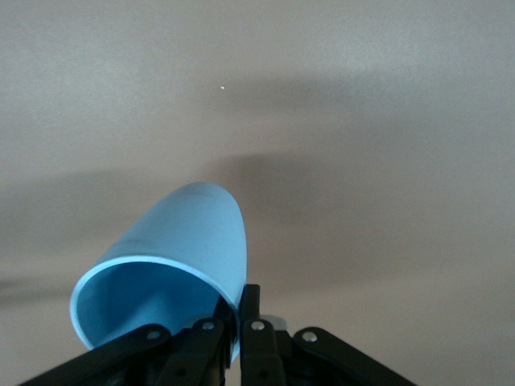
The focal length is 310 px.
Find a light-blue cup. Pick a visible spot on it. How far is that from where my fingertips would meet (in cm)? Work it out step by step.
Where the fingertips would meet: at (240, 314), depth ≈ 16.4 cm
Light-blue cup: at (165, 275), depth ≈ 19.5 cm
Ahead = object depth - fingertip depth = 19.5 - 16.4 = 3.1 cm
Right of the fingertips ≈ -4.9 cm
Down from the fingertips ≈ -1.3 cm
Distance = sqrt(ahead^2 + right^2 + down^2) = sqrt(3.1^2 + (-4.9)^2 + (-1.3)^2) = 5.9 cm
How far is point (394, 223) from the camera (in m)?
0.404
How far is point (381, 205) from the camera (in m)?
0.391
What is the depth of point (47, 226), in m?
0.327
